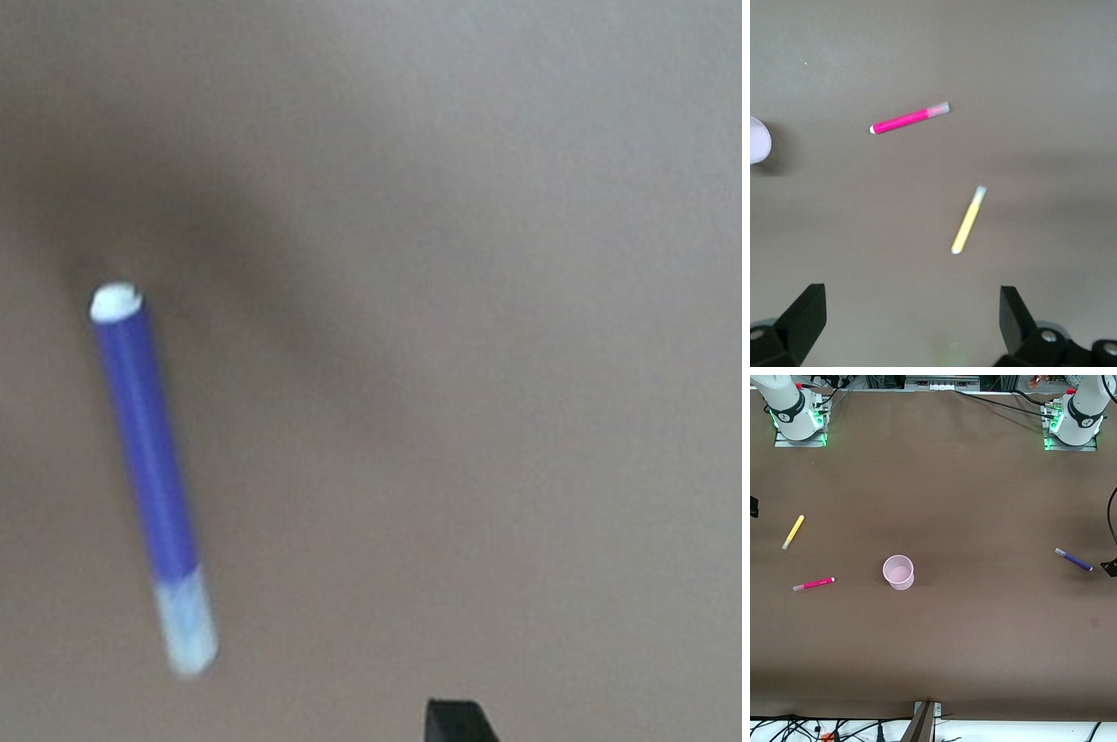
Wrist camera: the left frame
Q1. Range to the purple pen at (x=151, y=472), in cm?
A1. Roughly 29.3 centimetres from the viewpoint.

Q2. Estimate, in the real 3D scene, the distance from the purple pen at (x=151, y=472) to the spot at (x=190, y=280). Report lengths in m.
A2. 0.057 metres

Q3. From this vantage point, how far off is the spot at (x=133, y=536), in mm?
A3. The depth is 310 millimetres.

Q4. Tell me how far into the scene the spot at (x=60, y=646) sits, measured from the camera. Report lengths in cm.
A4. 32.4 centimetres.

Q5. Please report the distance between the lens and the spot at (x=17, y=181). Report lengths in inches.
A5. Its depth is about 10.2 inches.

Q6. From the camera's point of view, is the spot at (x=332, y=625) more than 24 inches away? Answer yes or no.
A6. No.

